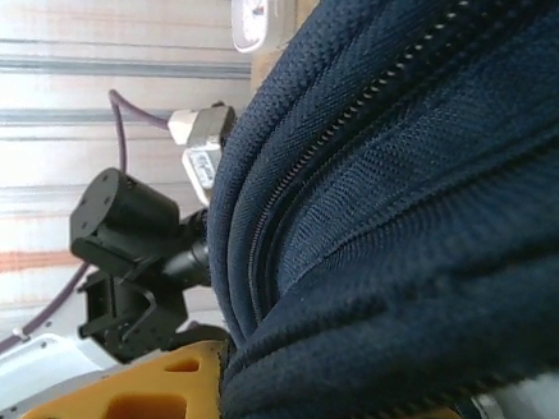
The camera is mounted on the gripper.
Which is the more distant of pixel [289, 5] and pixel [415, 96]?
Pixel [289, 5].

More than 13 centimetres between the camera and pixel [369, 86]?
no

What's the depth to pixel [141, 256]? [cm]
36.7 centimetres or so.

how about pixel [365, 49], is it farther than 9 centimetres from the camera
no

How far is it from pixel [369, 86] over to pixel [141, 256]? [cm]
Estimated: 32.7 centimetres.

Taking 90 centimetres as the threshold, is pixel [9, 156] beyond it from the camera?
no

